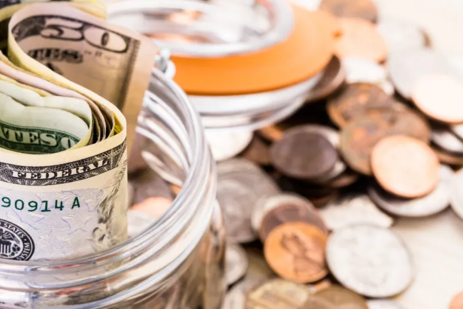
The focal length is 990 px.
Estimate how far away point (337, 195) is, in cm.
33.1
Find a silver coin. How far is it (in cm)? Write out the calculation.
Location: (241, 196)
Edges: (237, 242), (244, 160)
Size in the image = √((244 - 237)² + (242 - 160)²) = 82 px
Actual size ≈ 2.7 cm
Depth = focal length · actual size / size in the image = 990 · 2.7 / 82 = 32.6 cm
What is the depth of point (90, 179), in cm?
21.4
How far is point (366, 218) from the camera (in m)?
0.322
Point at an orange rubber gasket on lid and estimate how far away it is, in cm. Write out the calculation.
Location: (264, 61)
Edges: (180, 87), (339, 32)
Size in the image = √((339 - 180)² + (87 - 32)²) = 168 px
Actual size ≈ 5.6 cm
Depth = focal length · actual size / size in the image = 990 · 5.6 / 168 = 33.0 cm
